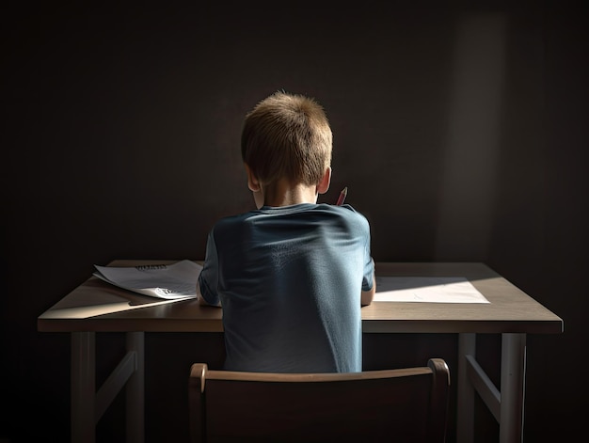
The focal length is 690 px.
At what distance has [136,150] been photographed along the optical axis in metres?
1.97

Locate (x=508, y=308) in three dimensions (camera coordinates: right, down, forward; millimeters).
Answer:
(449, 184, 1441)

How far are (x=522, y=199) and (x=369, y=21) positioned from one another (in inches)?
26.7

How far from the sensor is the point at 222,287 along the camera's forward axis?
1241 millimetres

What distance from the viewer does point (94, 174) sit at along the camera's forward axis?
198 centimetres

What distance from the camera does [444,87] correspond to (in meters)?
1.96

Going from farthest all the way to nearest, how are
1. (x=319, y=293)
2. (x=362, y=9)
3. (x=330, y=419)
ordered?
1. (x=362, y=9)
2. (x=319, y=293)
3. (x=330, y=419)

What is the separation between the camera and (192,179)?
1.99 m

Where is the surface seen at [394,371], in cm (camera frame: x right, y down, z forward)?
(13, 20, 90)

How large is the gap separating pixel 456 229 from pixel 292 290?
0.97m

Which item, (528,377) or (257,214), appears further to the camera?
(528,377)

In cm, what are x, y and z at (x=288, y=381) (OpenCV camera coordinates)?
(-1, 20, 86)

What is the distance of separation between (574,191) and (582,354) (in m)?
0.48

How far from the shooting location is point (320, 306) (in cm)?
115

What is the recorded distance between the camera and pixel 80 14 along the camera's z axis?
6.37 feet

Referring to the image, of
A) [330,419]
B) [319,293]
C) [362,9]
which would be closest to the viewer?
[330,419]

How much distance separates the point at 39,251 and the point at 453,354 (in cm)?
126

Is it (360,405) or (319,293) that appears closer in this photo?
(360,405)

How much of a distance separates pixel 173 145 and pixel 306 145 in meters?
0.75

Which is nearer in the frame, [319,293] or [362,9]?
[319,293]

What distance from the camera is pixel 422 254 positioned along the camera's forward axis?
6.57ft

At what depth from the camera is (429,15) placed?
6.36 feet

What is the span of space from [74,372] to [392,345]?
980 millimetres
